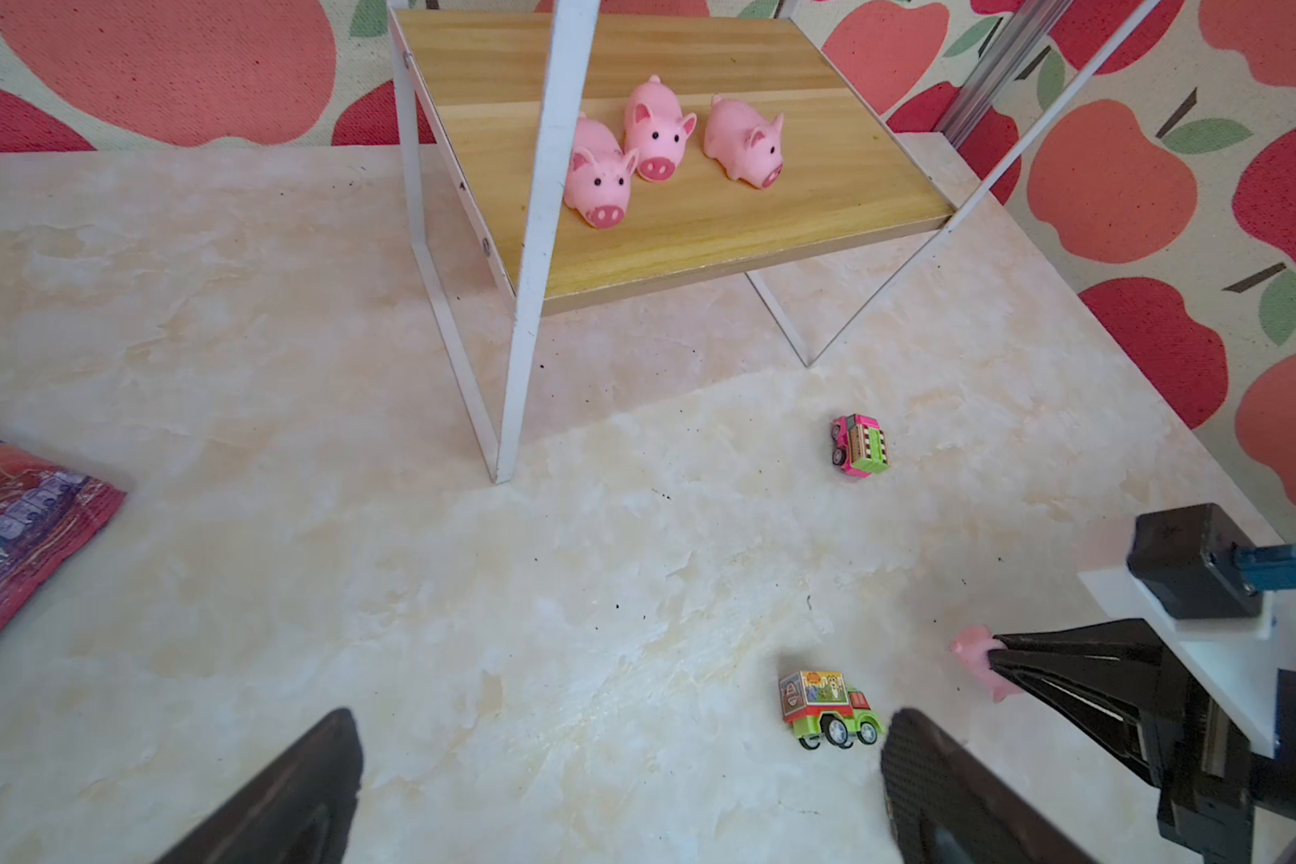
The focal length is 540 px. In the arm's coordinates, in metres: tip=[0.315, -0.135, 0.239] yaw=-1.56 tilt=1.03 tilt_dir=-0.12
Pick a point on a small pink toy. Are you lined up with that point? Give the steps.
Small pink toy: pixel (661, 131)
Going straight down, the gripper lands at: (529, 766)
Gap right in the image ≈ 0.030 m
Gap up in the image ≈ 0.244 m
Image right, in the arm's axes = (cos(yaw), sin(yaw)) = (cos(-1.56), sin(-1.56)) = (0.011, -1.000)
Image up, in the arm's axes = (-sin(yaw), cos(yaw)) = (1.000, 0.011)
Move = gap right × image right + gap up × image up = 0.030 × (0.011, -1.000) + 0.244 × (1.000, 0.011) = (0.244, -0.027) m
Goal = tip + move = (0.315, -0.135) + (0.244, -0.027) = (0.559, -0.162) m
Length of the move = √(0.244² + (-0.027)²) = 0.245 m
Lined up (within 0.02 m)? 0.245 ≥ 0.02, so no
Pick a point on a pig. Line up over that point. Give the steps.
Pig: pixel (597, 191)
Going straight down, the gripper lands at: (529, 766)
Gap right in the image ≈ 0.000 m
Gap up in the image ≈ 0.199 m
Image right, in the arm's axes = (cos(yaw), sin(yaw)) = (cos(-1.56), sin(-1.56)) = (0.011, -1.000)
Image up, in the arm's axes = (-sin(yaw), cos(yaw)) = (1.000, 0.011)
Move = gap right × image right + gap up × image up = 0.000 × (0.011, -1.000) + 0.199 × (1.000, 0.011) = (0.199, 0.002) m
Goal = tip + move = (0.315, -0.135) + (0.199, 0.002) = (0.514, -0.133) m
Length of the move = √(0.199² + 0.002²) = 0.199 m
Lined up to begin with (within 0.02 m)? 0.199 ≥ 0.02, so no
